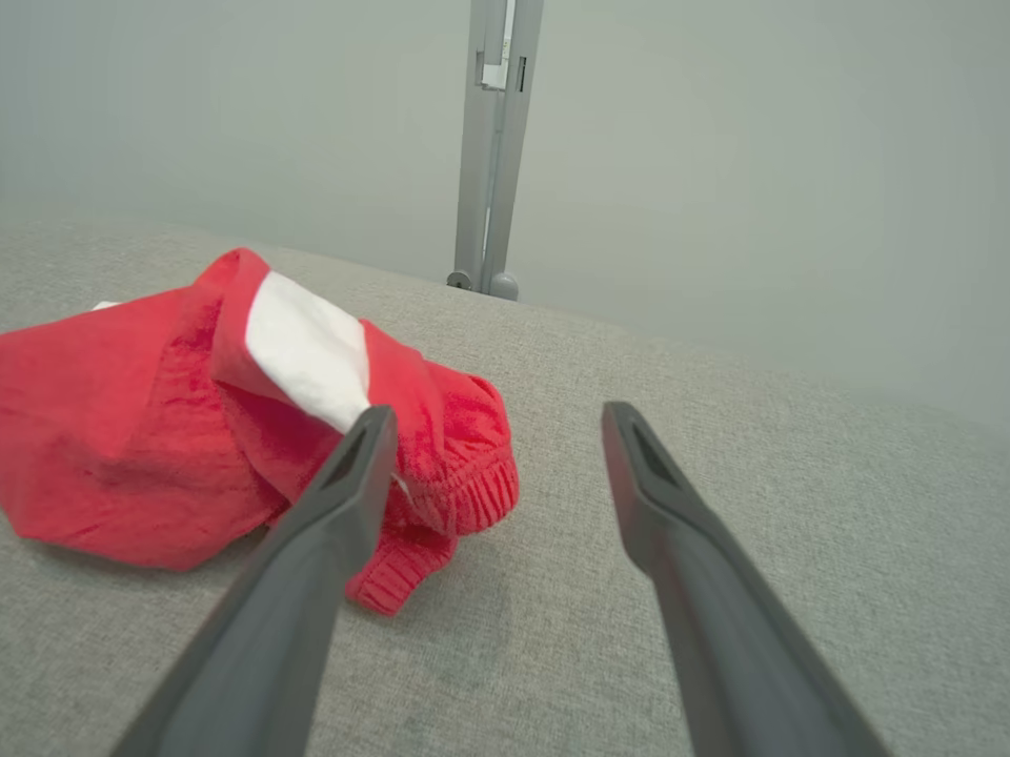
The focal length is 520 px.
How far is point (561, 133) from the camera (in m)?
0.596
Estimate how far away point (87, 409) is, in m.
0.181
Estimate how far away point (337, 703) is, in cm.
16.2
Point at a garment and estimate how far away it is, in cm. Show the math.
Location: (145, 418)
Edge pixels: (183, 569), (246, 250)
Span in pixels = sqrt((246 - 183)^2 + (569 - 250)^2) = 325 px
Actual span ≈ 11.2 cm
Distance = focal length * actual span / span in pixels = 520 * 11.2 / 325 = 17.9 cm
